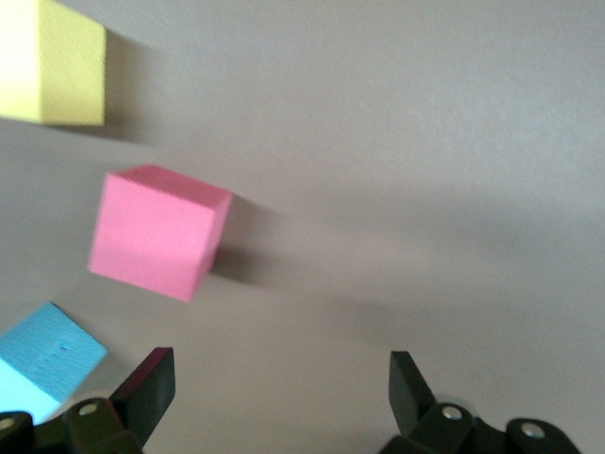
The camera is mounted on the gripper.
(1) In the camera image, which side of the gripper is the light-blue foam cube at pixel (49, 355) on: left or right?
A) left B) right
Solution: A) left
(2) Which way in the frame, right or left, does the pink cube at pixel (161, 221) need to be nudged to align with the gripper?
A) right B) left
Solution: A) right
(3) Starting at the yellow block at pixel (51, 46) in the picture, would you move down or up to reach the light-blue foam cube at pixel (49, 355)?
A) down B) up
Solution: A) down
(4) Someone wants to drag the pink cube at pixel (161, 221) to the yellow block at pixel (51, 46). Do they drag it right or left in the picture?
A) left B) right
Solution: A) left
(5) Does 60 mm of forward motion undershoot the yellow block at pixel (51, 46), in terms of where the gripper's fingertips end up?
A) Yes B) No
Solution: B) No
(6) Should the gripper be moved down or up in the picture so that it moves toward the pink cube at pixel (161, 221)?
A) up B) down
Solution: A) up
